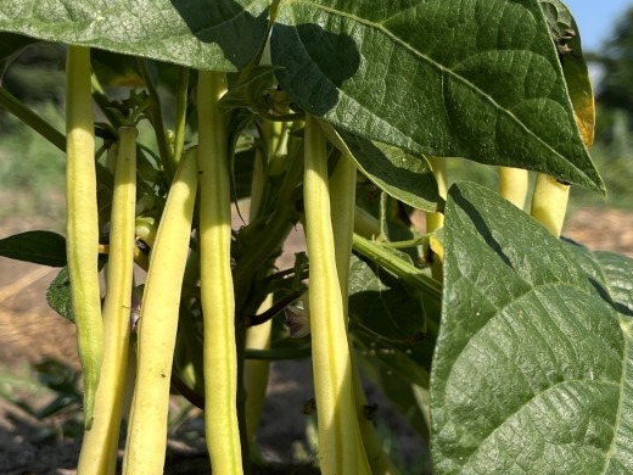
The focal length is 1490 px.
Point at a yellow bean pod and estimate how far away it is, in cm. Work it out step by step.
Position in the image: (84, 225)
Edge pixels: (77, 46), (88, 426)
Span in pixels = √((88 - 77)² + (426 - 46)²) = 380 px
Physical span ≈ 12.5 cm
Depth = focal length · physical span / span in pixels = 1490 · 12.5 / 380 = 49.0 cm
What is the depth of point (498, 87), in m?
0.461
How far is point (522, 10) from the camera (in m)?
0.461
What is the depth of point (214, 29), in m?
0.471
